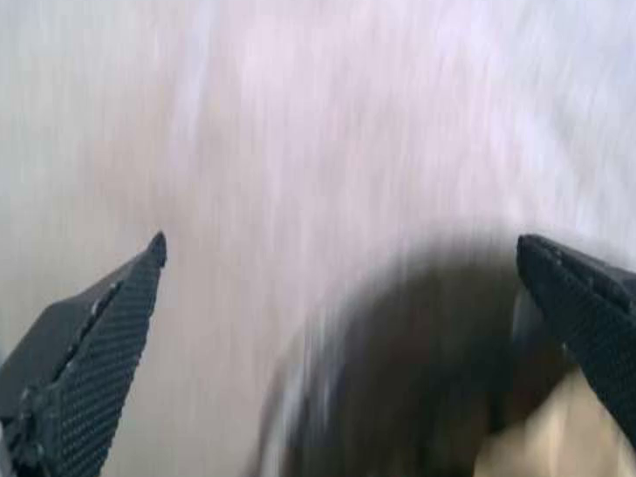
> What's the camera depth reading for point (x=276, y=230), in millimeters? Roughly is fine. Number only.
459
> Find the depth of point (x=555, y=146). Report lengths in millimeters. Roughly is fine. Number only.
556
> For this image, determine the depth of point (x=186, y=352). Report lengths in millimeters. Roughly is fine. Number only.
400
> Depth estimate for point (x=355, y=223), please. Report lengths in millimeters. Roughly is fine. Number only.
473
